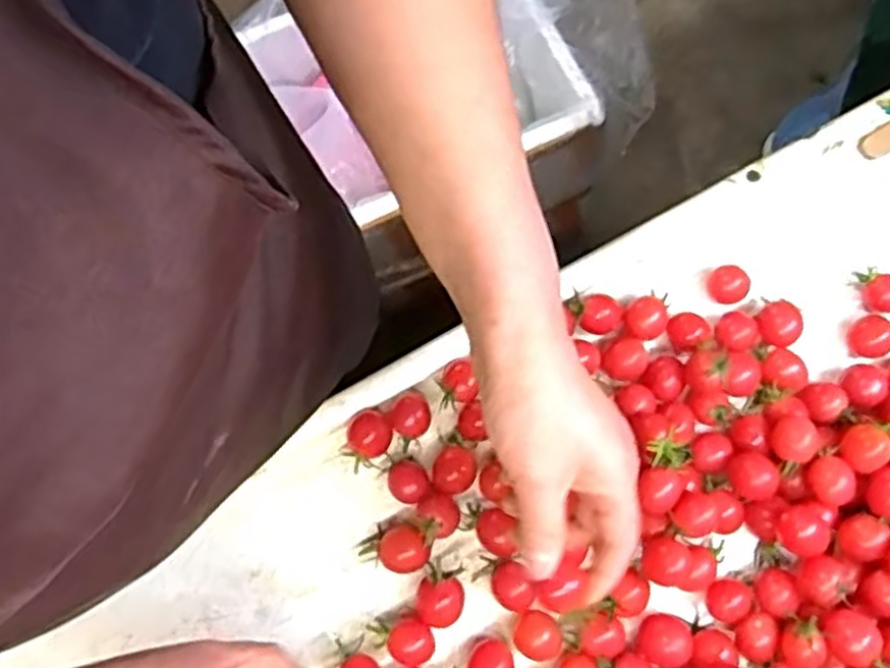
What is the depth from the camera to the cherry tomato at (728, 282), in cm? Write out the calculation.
Edges: (704, 283), (751, 283)
Real span parallel to the image plane ≈ 3.1 cm
Span in pixels = 751 − 704 = 47 px
Focal length ≈ 800 px
Distance from the camera = focal length × real span ÷ span in pixels = 800 × 3.1 ÷ 47 = 52.8 cm
